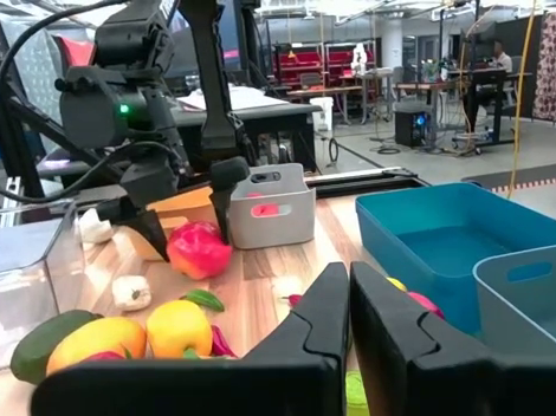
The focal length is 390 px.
> Up or down from the gripper's aim in the wrist cam: how far to the green vegetable at (x=34, y=349)? Reply in plain English.
Nudge it 15.4 centimetres down.
> How much does the wrist need to advance for the fingertips to be even with the green vegetable at (x=34, y=349)? Reply in plain English.
About 15.4 centimetres, forward only.
> Test item: indicate whether the green vegetable at (x=34, y=349) is located left or right of the gripper. Reply in plain English.
Pretty sure it's left.
